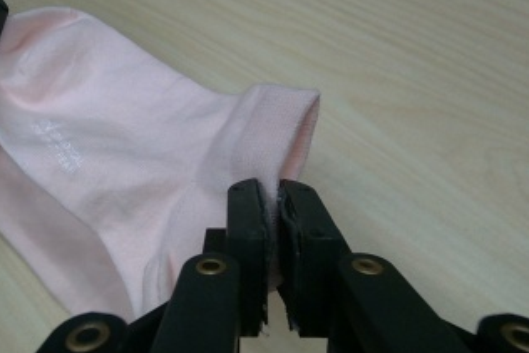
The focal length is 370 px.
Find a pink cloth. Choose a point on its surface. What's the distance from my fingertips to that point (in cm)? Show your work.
Where the fingertips would meet: at (265, 208), depth ~ 11.2 cm
Pink cloth: at (107, 149), depth ~ 14.1 cm
Ahead = object depth - fingertip depth = 14.1 - 11.2 = 2.9 cm
Right of the fingertips ~ -5.9 cm
Down from the fingertips ~ -2.1 cm
Straight-line distance = sqrt(ahead**2 + right**2 + down**2) = sqrt(2.9**2 + (-5.9)**2 + (-2.1)**2) = 6.9 cm
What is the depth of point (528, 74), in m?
0.204
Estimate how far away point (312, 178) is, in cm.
19.4
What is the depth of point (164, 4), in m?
0.262
